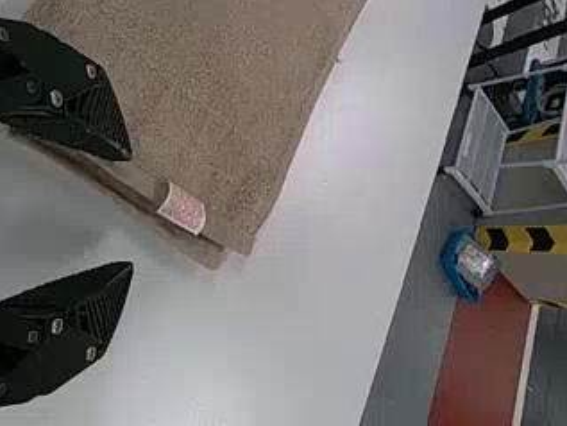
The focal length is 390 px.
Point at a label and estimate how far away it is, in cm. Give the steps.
Pixel: (181, 208)
Endpoints: (174, 224), (192, 195)
Apparent span = √((192 - 174)² + (224 - 195)²) = 34 px
True span ≈ 1.9 cm
Depth = focal length × true span / apparent span = 390 × 1.9 / 34 = 21.8 cm
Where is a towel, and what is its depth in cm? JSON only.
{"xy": [215, 95], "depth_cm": 24.6}
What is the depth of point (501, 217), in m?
1.965
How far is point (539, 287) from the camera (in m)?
2.134
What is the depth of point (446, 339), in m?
1.831
